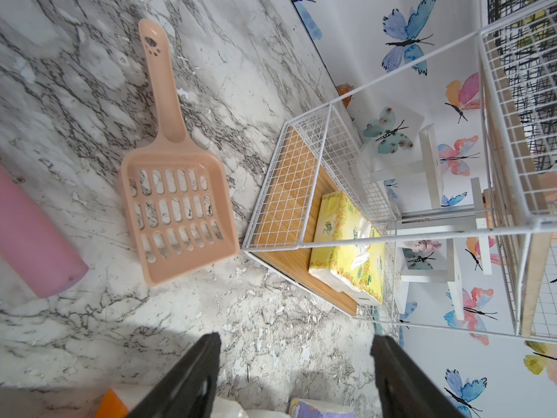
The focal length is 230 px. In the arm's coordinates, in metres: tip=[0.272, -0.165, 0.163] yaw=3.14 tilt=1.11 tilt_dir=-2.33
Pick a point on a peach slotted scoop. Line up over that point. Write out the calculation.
Peach slotted scoop: pixel (175, 202)
Spot straight below the gripper: (138, 313)
Offset right in the image ≈ 0.015 m
Offset up in the image ≈ 0.085 m
Image right, in the arm's axes = (cos(yaw), sin(yaw)) = (cos(3.14), sin(3.14)) = (-1.000, 0.002)
Image up, in the arm's axes = (-sin(yaw), cos(yaw)) = (-0.002, -1.000)
Move = offset right * image right + offset up * image up = 0.015 * (-1.000, 0.002) + 0.085 * (-0.002, -1.000) = (-0.015, -0.085) m
New position = tip + move = (0.272, -0.165) + (-0.015, -0.085) = (0.257, -0.250) m
Length of the move = sqrt((-0.015)^2 + (-0.085)^2) = 0.086 m
Already lined up (within 0.02 m)? 0.086 >= 0.02, so no
